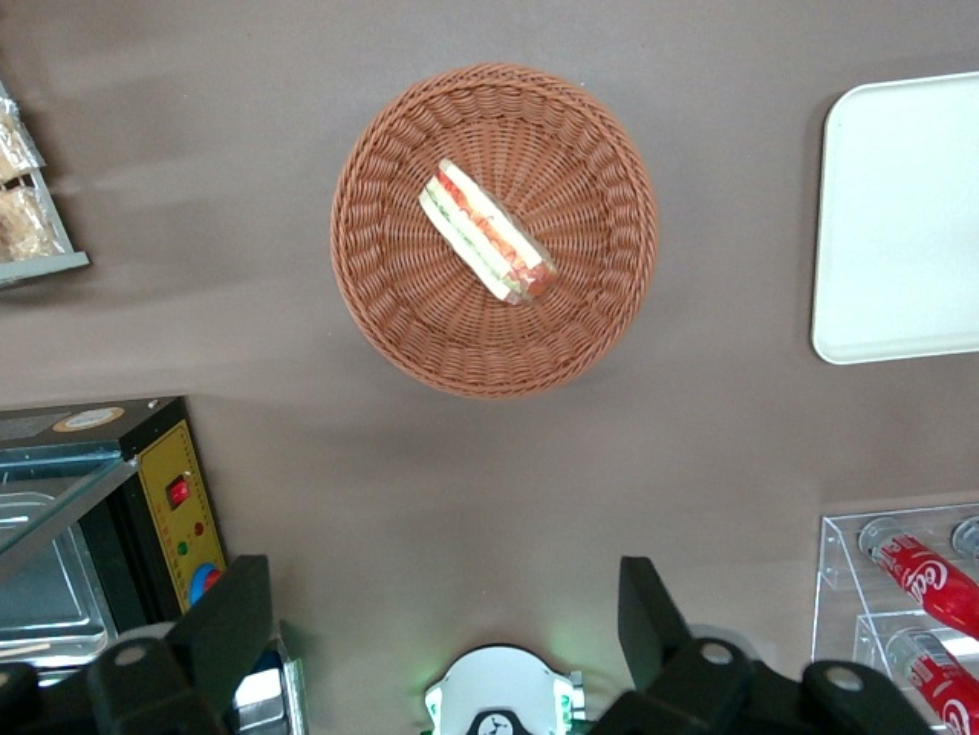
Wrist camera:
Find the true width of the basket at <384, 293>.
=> 29.1 cm
